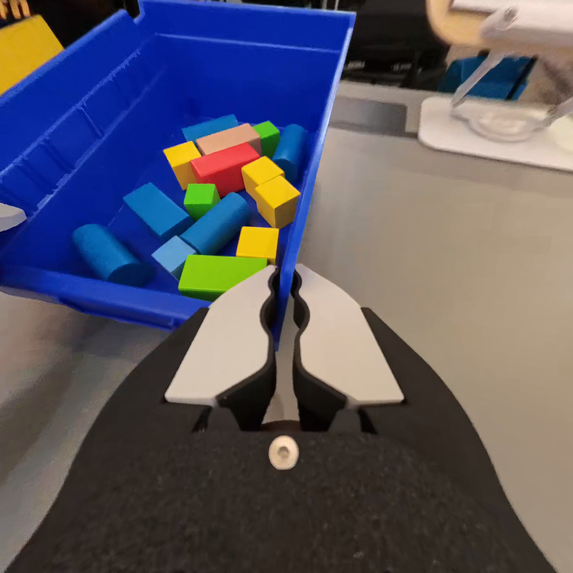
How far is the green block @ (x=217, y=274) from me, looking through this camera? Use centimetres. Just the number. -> 17.2
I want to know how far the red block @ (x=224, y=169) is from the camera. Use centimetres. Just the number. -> 22.4
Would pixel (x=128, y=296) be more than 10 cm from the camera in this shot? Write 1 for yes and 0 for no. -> 1
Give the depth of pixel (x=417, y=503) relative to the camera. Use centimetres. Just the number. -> 4.3
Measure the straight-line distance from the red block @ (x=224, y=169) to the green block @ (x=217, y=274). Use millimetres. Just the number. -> 114
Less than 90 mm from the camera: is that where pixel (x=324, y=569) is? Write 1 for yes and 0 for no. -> 1
